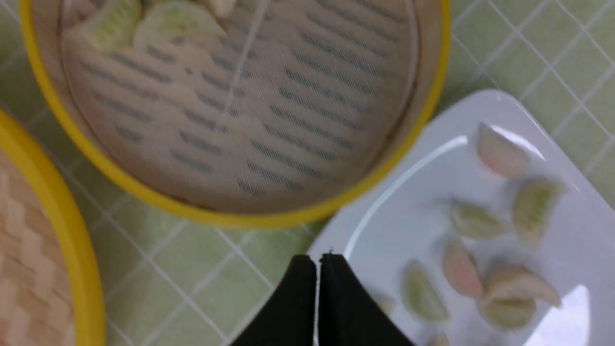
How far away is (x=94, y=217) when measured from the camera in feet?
1.01

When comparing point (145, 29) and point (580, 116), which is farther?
point (580, 116)

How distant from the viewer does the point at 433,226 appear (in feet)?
1.10

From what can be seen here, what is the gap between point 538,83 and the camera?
36.9cm

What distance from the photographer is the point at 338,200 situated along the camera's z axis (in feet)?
0.87

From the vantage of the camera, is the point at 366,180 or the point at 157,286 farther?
the point at 157,286

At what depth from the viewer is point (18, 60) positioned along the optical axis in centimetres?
30.7

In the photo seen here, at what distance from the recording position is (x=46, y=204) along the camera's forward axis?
227mm

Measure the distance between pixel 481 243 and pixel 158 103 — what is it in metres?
0.26

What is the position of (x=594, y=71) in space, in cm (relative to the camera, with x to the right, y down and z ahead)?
(24.8, -9.3, 37.8)

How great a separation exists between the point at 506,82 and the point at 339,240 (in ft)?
0.65

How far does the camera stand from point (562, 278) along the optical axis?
35.0 centimetres

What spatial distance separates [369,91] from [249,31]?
0.10 metres

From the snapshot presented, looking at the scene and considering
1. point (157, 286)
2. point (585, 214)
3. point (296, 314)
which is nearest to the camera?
point (296, 314)

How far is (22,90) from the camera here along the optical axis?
0.31 m

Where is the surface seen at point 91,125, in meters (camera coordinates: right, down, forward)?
(-0.132, -0.032, 0.264)

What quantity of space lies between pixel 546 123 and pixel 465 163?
86 mm

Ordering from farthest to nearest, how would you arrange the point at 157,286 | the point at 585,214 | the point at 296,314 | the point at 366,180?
1. the point at 585,214
2. the point at 157,286
3. the point at 366,180
4. the point at 296,314

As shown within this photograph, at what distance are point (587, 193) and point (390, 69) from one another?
191 millimetres

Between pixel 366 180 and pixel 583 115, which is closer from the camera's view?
pixel 366 180

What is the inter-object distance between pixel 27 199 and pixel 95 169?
0.06 meters

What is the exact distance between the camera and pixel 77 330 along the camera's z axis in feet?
0.75

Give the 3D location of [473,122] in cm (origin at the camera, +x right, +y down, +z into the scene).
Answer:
(12.8, -4.3, 33.6)
